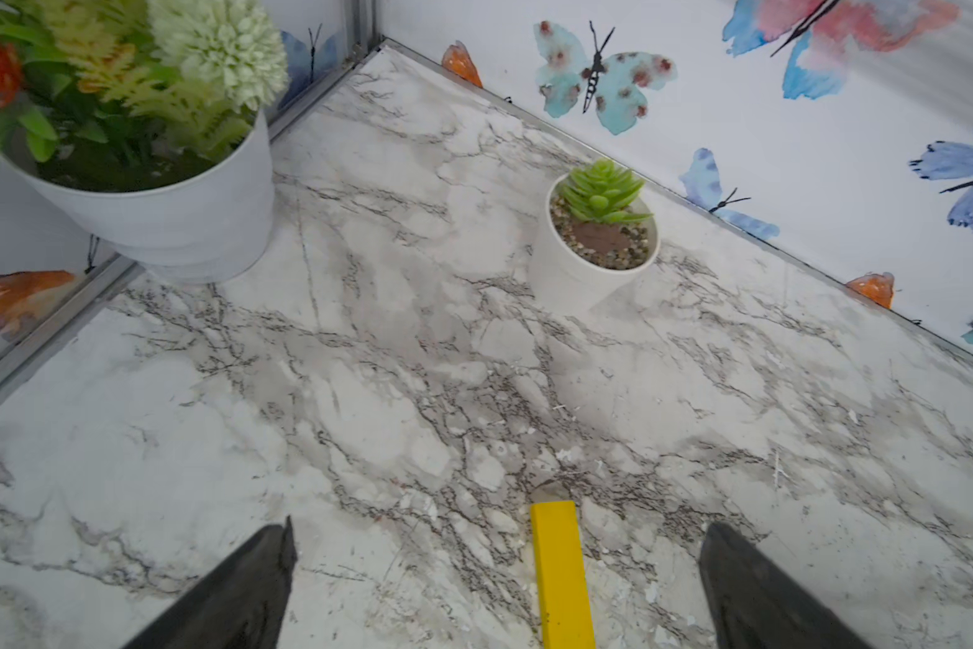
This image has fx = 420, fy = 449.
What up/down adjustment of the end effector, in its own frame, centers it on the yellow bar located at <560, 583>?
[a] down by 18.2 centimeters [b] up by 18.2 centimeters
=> [a] down by 18.2 centimeters
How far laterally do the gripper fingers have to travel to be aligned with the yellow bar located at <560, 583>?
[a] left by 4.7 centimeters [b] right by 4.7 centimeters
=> [b] right by 4.7 centimeters
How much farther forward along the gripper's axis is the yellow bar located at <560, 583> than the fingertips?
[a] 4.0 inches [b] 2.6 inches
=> [a] 4.0 inches
